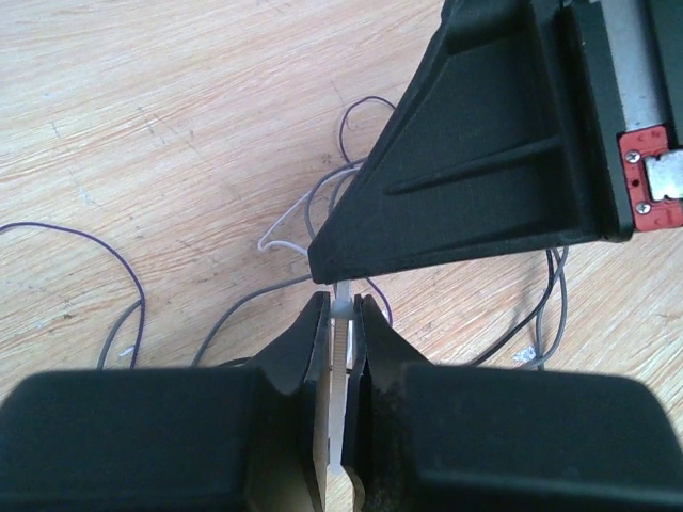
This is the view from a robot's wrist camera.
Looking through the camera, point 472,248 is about 10.8 cm away.
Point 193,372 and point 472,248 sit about 8.8 cm from each other.
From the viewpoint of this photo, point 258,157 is 30.0 cm away.
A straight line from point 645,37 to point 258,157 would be 25.2 cm long.
